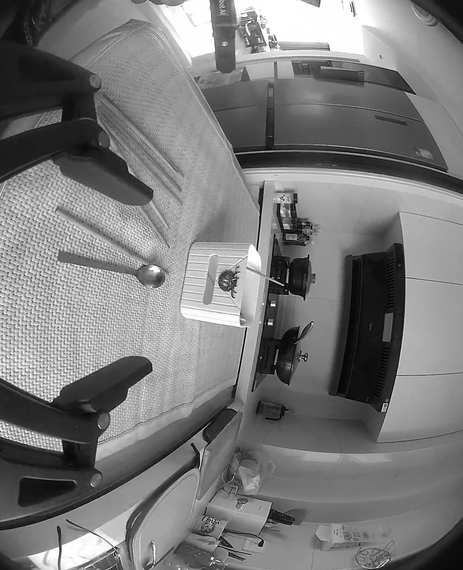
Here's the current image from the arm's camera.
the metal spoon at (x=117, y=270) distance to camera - 10.9 in.
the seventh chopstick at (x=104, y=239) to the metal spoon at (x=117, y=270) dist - 2.0 in.
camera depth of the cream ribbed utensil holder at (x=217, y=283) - 16.7 in.
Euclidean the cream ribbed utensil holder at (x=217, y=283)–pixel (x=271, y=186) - 31.4 in.
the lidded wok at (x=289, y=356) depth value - 40.5 in.
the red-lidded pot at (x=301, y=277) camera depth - 45.0 in.
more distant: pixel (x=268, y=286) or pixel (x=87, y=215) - Pixel (x=268, y=286).
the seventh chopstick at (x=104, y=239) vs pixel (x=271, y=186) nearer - The seventh chopstick at (x=104, y=239).
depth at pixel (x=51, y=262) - 7.1 in.
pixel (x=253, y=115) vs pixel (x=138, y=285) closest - Pixel (x=138, y=285).
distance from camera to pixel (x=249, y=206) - 33.1 in.
